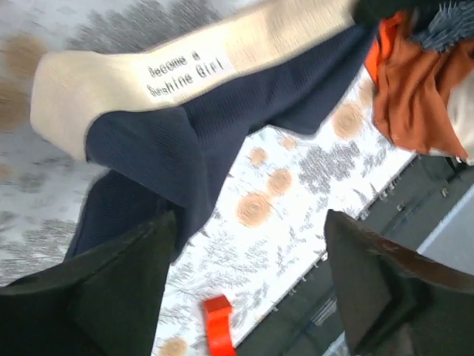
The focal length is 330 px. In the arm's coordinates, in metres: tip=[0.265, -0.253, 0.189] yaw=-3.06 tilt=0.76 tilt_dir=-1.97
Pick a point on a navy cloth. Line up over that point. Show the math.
Navy cloth: at (167, 149)
Where the gripper would land: (214, 189)
Error right in the picture ≈ -0.030 m
Error up in the picture ≈ 0.029 m
Picture right, in the arm's axes = (cos(yaw), sin(yaw)) = (cos(-3.06), sin(-3.06)) = (-0.997, -0.082)
Picture up, in the arm's axes = (-sin(yaw), cos(yaw)) = (0.082, -0.997)
Move = error right * picture right + error up * picture up = -0.030 * (-0.997, -0.082) + 0.029 * (0.082, -0.997) = (0.032, -0.026) m
New position = tip + move = (0.265, -0.253) + (0.032, -0.026) = (0.297, -0.279) m
Distance to move = sqrt(0.032^2 + (-0.026)^2) = 0.041 m
Lined up before moving (within 0.02 m)? 0.041 >= 0.02, so no
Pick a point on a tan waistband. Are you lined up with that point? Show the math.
Tan waistband: at (155, 83)
Where the gripper would land: (214, 189)
Error right in the picture ≈ -0.028 m
Error up in the picture ≈ 0.061 m
Picture right, in the arm's axes = (cos(yaw), sin(yaw)) = (cos(-3.06), sin(-3.06)) = (-0.997, -0.082)
Picture up, in the arm's axes = (-sin(yaw), cos(yaw)) = (0.082, -0.997)
Move = error right * picture right + error up * picture up = -0.028 * (-0.997, -0.082) + 0.061 * (0.082, -0.997) = (0.033, -0.059) m
New position = tip + move = (0.265, -0.253) + (0.033, -0.059) = (0.298, -0.312) m
Distance to move = sqrt(0.033^2 + (-0.059)^2) = 0.068 m
Lined up (within 0.02 m)? 0.068 >= 0.02, so no
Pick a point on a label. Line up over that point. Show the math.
Label: at (188, 70)
Where the gripper would land: (214, 189)
Error right in the picture ≈ -0.007 m
Error up in the picture ≈ 0.070 m
Picture right, in the arm's axes = (cos(yaw), sin(yaw)) = (cos(-3.06), sin(-3.06)) = (-0.997, -0.082)
Picture up, in the arm's axes = (-sin(yaw), cos(yaw)) = (0.082, -0.997)
Move = error right * picture right + error up * picture up = -0.007 * (-0.997, -0.082) + 0.070 * (0.082, -0.997) = (0.013, -0.069) m
New position = tip + move = (0.265, -0.253) + (0.013, -0.069) = (0.278, -0.322) m
Distance to move = sqrt(0.013^2 + (-0.069)^2) = 0.070 m
Lined up before moving (within 0.02 m)? 0.070 >= 0.02, so no
